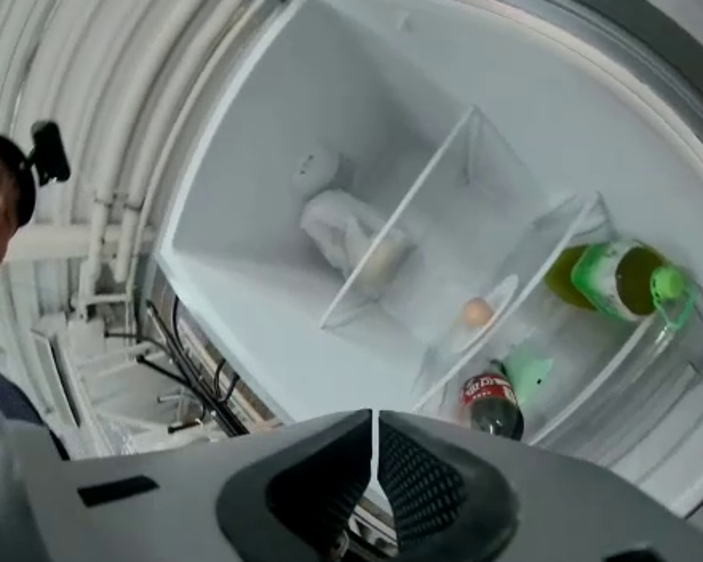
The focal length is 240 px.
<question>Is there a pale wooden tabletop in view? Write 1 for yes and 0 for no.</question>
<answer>0</answer>
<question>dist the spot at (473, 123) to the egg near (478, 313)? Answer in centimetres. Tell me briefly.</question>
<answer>That's roughly 28.7 centimetres.</answer>
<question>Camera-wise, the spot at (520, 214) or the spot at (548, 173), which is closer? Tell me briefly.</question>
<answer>The spot at (548, 173) is closer.</answer>
